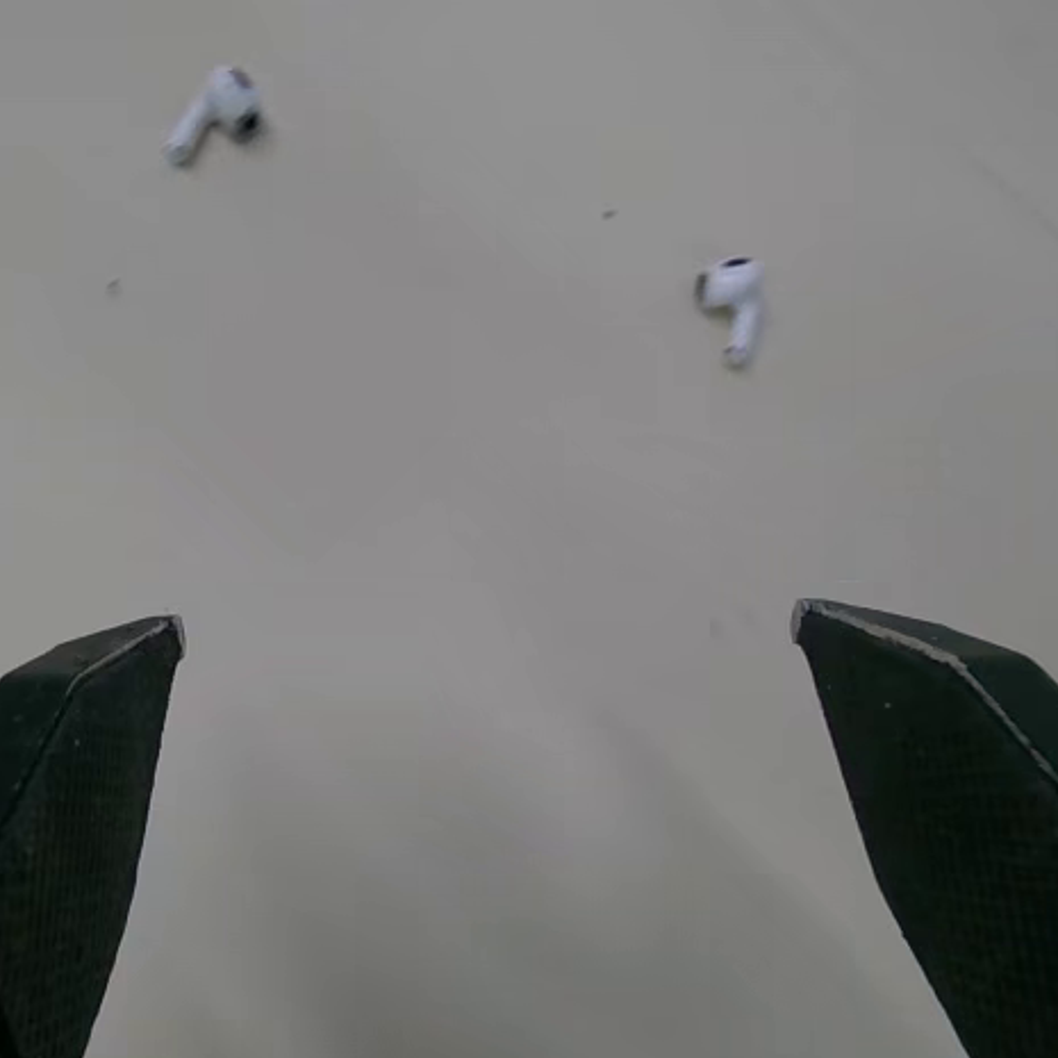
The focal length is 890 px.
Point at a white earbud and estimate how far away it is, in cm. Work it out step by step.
Location: (228, 103)
Endpoints: (173, 164), (252, 85)
Apparent span = √((252 − 173)² + (164 − 85)²) = 112 px
True span ≈ 3.0 cm
Distance from the camera = focal length × true span ÷ apparent span = 890 × 3.0 ÷ 112 = 23.8 cm
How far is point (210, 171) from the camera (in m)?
0.240
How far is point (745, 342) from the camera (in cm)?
23.2
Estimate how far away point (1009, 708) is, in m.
0.069
